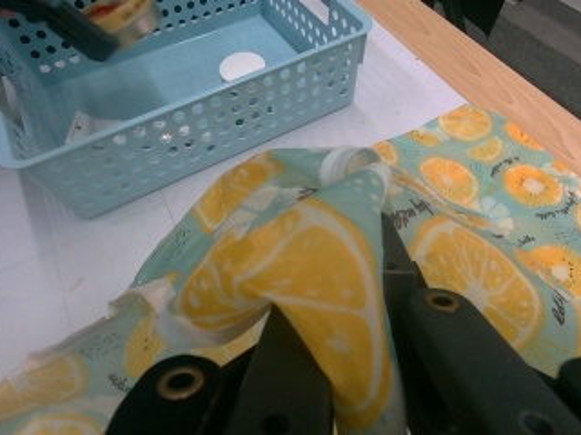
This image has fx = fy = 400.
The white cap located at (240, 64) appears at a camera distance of 341 mm.
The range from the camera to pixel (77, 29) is 269 mm.
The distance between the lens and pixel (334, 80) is 344 mm.
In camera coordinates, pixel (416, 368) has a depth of 69 mm.
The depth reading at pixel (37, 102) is 390 mm.
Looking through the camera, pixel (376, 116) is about 376 mm away.
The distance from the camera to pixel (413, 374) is 70 mm.
